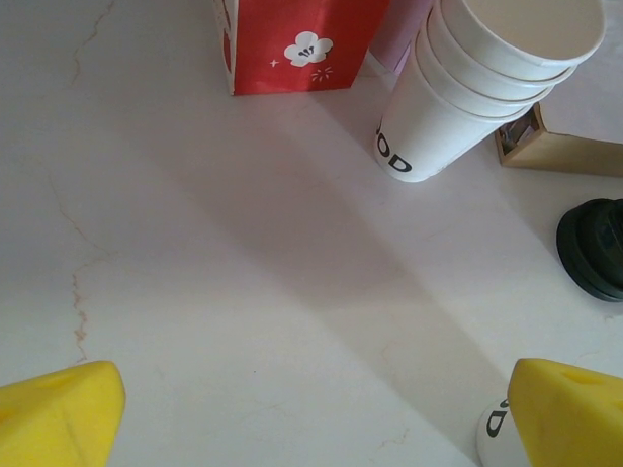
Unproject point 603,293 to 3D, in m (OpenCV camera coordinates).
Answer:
(0.243, 0.050, 0.329)

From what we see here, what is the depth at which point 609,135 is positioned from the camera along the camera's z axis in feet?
1.190

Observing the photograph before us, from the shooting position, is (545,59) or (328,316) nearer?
(545,59)

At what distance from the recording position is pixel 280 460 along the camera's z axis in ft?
0.823

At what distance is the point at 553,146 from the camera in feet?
1.088

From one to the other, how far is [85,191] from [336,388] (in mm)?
226

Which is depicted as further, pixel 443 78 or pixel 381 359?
pixel 381 359

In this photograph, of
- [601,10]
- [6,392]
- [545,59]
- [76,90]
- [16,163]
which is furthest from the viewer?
[76,90]

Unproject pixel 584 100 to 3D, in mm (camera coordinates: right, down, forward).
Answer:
(258, -126, 373)

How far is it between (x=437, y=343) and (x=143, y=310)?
0.211 m

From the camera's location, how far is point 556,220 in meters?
0.356

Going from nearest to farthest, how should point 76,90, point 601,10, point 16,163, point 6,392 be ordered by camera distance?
point 6,392 < point 601,10 < point 16,163 < point 76,90

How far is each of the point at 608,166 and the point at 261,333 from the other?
34.8 cm

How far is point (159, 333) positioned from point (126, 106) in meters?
0.180

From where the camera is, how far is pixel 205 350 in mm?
264

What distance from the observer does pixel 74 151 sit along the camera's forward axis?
292 mm

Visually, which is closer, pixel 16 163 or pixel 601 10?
pixel 601 10

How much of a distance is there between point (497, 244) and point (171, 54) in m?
0.321

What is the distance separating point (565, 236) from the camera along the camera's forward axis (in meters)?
0.340

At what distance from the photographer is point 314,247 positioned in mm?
303

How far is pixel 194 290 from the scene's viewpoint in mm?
275

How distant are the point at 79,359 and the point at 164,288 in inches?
2.60

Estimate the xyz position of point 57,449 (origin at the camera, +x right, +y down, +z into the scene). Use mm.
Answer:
(-47, 40, 72)
